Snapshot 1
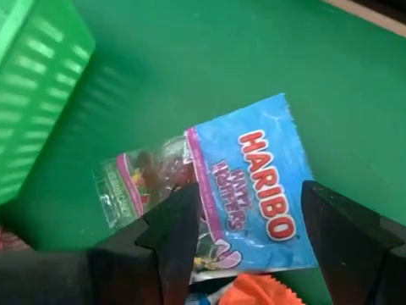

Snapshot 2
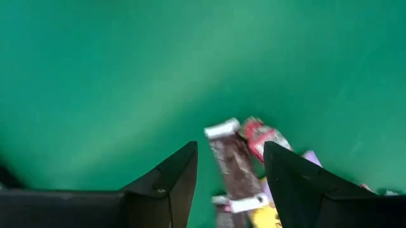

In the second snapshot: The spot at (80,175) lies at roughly 20.2 cm from the camera.
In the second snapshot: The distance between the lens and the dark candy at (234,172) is 17.3 cm.
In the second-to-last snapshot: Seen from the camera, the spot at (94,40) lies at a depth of 14.4 cm.
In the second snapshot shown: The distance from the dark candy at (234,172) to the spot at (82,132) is 14.9 cm.
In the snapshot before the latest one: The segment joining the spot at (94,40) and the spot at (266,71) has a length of 8.9 cm.
